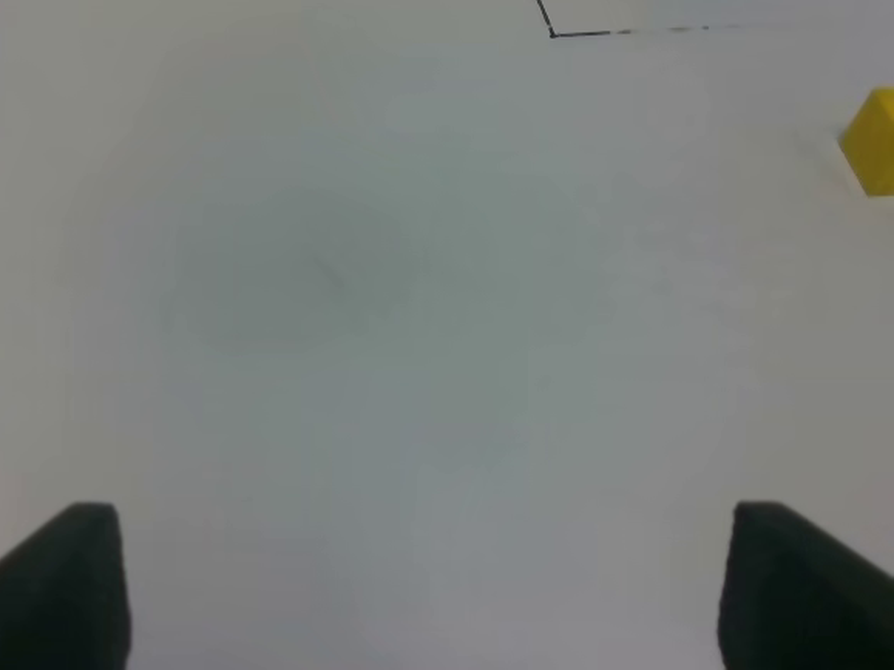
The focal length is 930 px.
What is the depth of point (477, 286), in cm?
42.6
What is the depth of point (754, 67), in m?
0.524
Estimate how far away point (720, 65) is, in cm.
52.3
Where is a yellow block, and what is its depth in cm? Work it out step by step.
Pixel: (868, 141)
Opposite edges: (866, 101), (866, 193)
Span in pixels = 193 − 101 = 92 px
Actual span ≈ 4.6 cm
Depth = focal length × actual span ÷ span in pixels = 930 × 4.6 ÷ 92 = 46.5 cm
